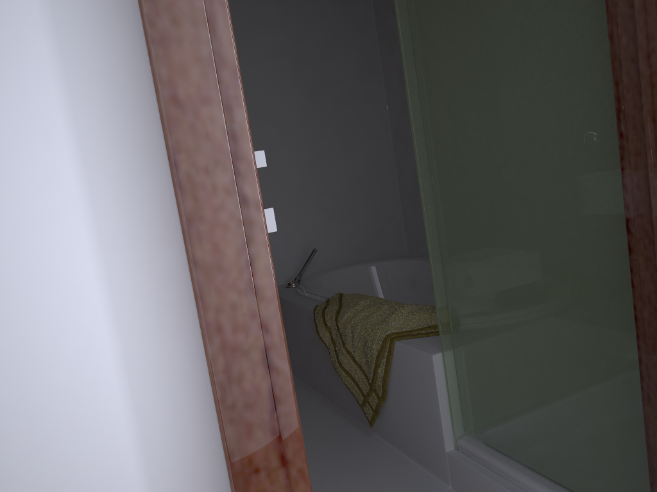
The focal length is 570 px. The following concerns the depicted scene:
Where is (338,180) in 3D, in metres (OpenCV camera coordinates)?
(0.06, -0.41, 3.58)

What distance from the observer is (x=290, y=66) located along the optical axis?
3.41 m

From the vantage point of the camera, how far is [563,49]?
1.20 metres

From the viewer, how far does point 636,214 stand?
1.01m

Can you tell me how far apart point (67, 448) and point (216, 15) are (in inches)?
17.4

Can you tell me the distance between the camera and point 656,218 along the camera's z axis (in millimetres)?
944

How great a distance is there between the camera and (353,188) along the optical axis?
3.62 meters

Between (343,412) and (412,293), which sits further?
(412,293)

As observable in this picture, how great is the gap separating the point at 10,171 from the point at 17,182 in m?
0.01

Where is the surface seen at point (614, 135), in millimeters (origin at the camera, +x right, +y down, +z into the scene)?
(568, -220, 1130)

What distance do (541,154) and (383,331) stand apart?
0.96 m

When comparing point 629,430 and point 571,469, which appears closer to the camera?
point 629,430

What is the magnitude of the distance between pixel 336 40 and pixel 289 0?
1.19 feet

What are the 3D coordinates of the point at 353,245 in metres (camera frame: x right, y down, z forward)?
(0.16, 0.00, 3.64)

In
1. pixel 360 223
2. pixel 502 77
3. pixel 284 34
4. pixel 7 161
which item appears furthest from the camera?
pixel 360 223

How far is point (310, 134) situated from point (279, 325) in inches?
118

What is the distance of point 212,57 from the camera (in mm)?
540

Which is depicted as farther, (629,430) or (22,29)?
(629,430)

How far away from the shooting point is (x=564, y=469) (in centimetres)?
144

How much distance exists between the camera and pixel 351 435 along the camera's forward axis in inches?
91.6

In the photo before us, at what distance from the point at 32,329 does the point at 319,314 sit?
2.03 m

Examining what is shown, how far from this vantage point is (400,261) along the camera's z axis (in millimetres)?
3446

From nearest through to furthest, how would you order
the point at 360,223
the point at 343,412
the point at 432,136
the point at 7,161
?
the point at 7,161, the point at 432,136, the point at 343,412, the point at 360,223
